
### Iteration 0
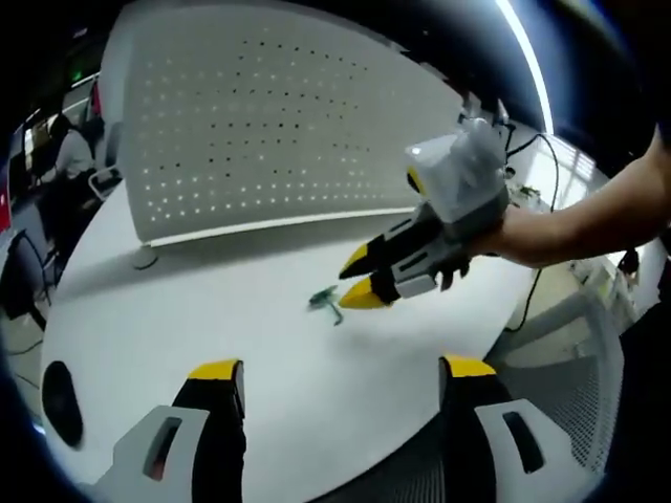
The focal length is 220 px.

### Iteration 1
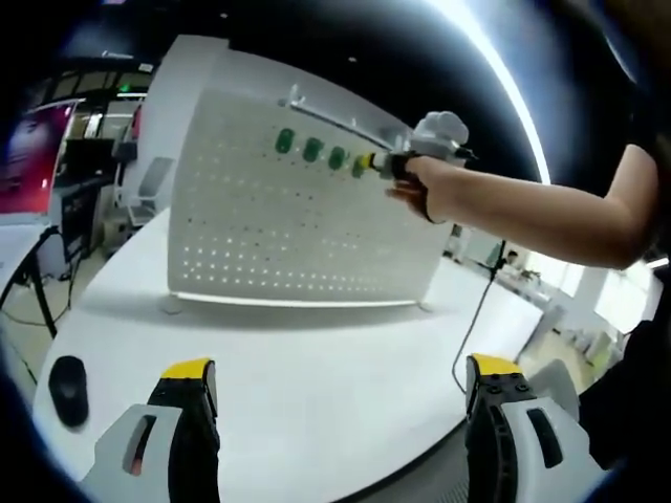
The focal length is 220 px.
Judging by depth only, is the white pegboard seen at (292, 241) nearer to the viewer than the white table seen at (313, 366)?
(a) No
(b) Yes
(a) No
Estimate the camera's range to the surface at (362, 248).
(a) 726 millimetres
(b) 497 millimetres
(b) 497 millimetres
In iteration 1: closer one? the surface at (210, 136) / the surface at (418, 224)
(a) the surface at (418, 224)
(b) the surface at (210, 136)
(b) the surface at (210, 136)
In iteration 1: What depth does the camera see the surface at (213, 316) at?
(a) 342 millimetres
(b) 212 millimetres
(a) 342 millimetres
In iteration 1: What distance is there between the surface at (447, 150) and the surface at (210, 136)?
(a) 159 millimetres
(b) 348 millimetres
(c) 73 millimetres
(b) 348 millimetres
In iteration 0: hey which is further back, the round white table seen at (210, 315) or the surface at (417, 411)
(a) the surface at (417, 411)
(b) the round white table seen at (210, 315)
(b) the round white table seen at (210, 315)
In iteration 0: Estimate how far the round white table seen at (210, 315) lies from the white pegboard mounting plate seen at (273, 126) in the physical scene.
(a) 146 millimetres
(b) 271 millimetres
(b) 271 millimetres
